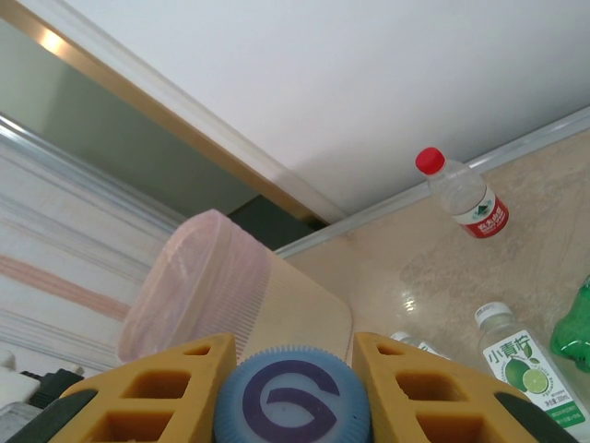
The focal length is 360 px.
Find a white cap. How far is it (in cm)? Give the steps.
Pixel: (494, 308)
Edges: (474, 318), (506, 305)
Size in pixels = sqrt((506 - 474)^2 + (318 - 305)^2) = 35 px
Real size: about 3.8 cm
Distance = focal length * real size / size in pixels = 360 * 3.8 / 35 = 39.1 cm
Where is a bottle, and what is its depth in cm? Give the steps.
Pixel: (459, 189)
Edges: (443, 208), (478, 173)
Size in pixels = sqrt((478 - 443)^2 + (208 - 173)^2) = 49 px
Real size: about 6.0 cm
Distance = focal length * real size / size in pixels = 360 * 6.0 / 49 = 44.1 cm
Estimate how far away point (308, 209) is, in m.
0.926
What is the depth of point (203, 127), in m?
0.761
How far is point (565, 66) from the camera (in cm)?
52.6
